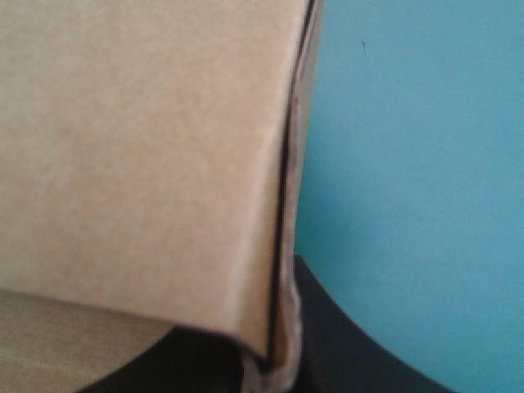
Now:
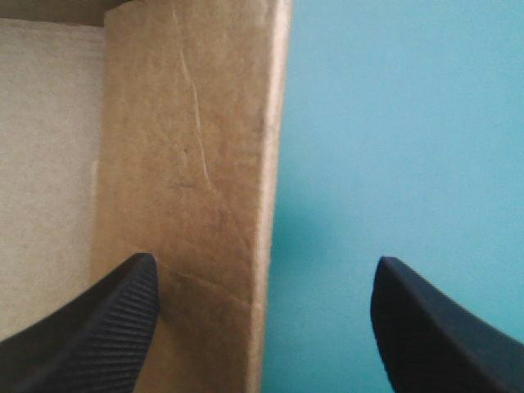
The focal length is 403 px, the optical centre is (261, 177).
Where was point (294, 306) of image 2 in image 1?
[377, 249]
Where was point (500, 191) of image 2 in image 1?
out of view
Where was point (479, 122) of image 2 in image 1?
out of view
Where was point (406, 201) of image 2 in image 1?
[483, 173]
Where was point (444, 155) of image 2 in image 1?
[521, 138]
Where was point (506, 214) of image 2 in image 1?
out of view
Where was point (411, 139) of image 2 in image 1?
[492, 121]
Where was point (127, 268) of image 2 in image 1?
on the gripper
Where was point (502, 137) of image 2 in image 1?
out of view
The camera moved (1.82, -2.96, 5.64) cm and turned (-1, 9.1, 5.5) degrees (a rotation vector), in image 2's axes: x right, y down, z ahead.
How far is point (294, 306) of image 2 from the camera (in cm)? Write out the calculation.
In image 1: (377, 249)
Lens distortion: small
With the camera's turn undone = (377, 249) rotated by (1, -9.1, -5.5) degrees = (316, 231)
Shift in y = 231 - 306 = -75 px
Pixels from centre = 231 - 177 = 54 px
Depth = (focal length · move down - pixels from centre · move ahead) / shift = (403 · (-2.96) - 54 · 5.64) / (-75) = (-1192.88 - 304.56) / (-75) = -1497.44 / (-75) = 20.0 cm
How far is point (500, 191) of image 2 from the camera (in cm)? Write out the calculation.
In image 1: out of view, so can't triangulate
Depth by eye ≈ 20.7 cm
